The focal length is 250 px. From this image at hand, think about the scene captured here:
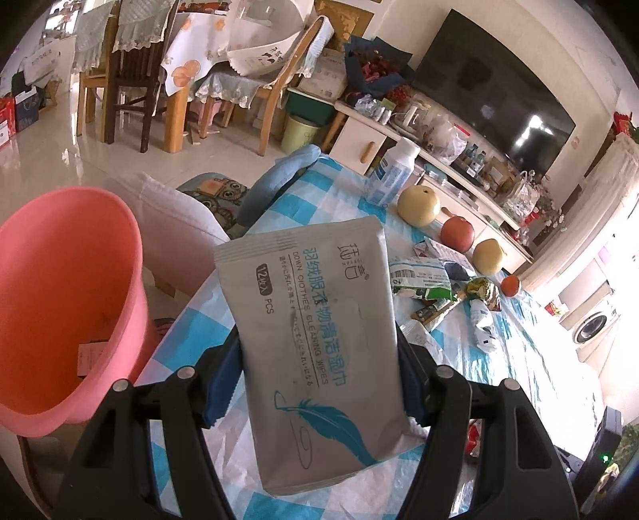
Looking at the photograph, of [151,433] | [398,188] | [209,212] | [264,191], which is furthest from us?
[398,188]

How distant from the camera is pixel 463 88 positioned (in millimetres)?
1046

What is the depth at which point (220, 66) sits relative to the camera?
0.938 m

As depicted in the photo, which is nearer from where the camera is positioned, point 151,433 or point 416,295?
point 151,433

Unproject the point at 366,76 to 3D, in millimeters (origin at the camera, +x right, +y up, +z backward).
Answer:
(279, 1021, -1050)

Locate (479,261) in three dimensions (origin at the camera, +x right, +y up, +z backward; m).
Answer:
(0.350, 0.000, -0.438)

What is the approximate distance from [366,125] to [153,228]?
1288mm

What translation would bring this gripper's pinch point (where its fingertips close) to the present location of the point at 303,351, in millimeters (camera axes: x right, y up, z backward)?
(-5, -1, 38)

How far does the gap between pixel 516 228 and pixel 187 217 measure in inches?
73.94

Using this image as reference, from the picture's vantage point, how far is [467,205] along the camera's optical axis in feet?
4.352

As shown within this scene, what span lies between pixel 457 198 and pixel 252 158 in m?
1.272

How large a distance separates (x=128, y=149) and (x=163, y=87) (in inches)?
16.27

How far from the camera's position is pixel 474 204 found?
4.362 ft

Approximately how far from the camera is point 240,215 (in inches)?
15.33

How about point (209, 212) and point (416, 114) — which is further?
point (416, 114)

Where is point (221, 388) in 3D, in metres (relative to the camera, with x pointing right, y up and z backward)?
(-0.033, -0.044, -0.073)

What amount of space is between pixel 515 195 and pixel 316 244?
175.3cm

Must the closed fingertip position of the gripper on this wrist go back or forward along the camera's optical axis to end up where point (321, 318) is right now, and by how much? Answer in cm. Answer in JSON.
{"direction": "back", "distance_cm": 3.6}

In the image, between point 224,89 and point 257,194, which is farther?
point 224,89

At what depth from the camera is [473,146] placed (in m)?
1.285

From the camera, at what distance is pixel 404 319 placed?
274 mm

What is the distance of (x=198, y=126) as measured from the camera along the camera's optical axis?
1304mm

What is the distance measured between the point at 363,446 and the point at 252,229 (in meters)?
0.248

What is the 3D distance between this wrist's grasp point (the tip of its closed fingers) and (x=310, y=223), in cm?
21.2

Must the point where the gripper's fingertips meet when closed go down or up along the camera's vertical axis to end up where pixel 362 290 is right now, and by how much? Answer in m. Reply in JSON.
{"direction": "up", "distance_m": 0.023}

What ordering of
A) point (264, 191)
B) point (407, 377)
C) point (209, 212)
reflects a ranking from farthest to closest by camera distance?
point (264, 191) > point (209, 212) > point (407, 377)

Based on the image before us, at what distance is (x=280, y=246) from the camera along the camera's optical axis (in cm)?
9.9
